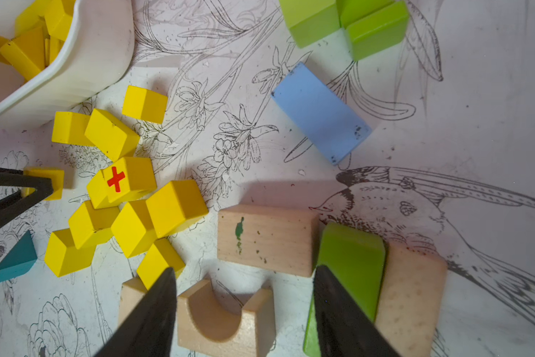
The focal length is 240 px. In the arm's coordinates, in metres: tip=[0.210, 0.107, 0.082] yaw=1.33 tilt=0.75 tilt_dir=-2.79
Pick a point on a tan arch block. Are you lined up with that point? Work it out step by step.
Tan arch block: at (222, 320)
Spot straight below the gripper: (283, 251)
Gap right in the image ~ -0.051 m
Gap up in the image ~ -0.054 m
Image right, in the arm's axes = (cos(yaw), sin(yaw)) = (cos(1.33), sin(1.33)) = (0.238, 0.971)
Image up, in the arm's axes = (-sin(yaw), cos(yaw)) = (-0.971, 0.238)
Move = gap right * image right + gap up * image up = -0.051 * (0.238, 0.971) + (-0.054) * (-0.971, 0.238) = (0.040, -0.062) m
Goal = tip + move = (0.210, 0.107) + (0.040, -0.062) = (0.250, 0.045) m
Length of the move = sqrt(0.040**2 + (-0.062)**2) = 0.074 m
Lined up (within 0.02 m)? 0.074 >= 0.02, so no
